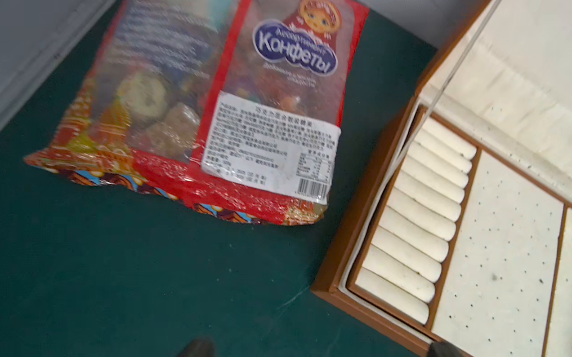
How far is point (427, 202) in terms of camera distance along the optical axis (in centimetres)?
21.7

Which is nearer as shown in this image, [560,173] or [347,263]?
[347,263]

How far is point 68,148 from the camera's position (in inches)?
8.61

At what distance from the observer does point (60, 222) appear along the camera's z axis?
236 mm

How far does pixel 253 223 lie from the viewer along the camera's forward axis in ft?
0.820

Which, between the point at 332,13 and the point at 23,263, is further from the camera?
the point at 332,13

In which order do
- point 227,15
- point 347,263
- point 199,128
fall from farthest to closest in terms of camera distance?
point 227,15 → point 199,128 → point 347,263

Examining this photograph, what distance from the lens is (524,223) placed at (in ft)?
0.735

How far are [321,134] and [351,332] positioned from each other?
152mm

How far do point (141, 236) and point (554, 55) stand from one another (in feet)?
1.079

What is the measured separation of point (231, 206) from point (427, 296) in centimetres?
15.2

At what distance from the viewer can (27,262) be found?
0.744 ft

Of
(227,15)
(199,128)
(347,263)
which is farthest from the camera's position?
(227,15)

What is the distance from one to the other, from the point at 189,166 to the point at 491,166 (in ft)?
0.784

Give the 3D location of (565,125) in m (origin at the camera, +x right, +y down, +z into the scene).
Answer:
(0.229, -0.041, 0.222)

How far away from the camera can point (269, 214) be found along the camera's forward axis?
23.0 cm

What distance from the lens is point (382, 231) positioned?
207 millimetres

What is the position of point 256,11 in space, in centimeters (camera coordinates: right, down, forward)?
(-2.2, -12.3, 24.6)

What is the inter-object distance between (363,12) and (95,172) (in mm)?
258

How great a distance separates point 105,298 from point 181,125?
0.126 m

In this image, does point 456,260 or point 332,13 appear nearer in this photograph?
point 456,260

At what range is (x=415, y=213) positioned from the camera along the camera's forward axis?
8.41 inches

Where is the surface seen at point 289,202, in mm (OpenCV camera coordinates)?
(4, 17, 226)
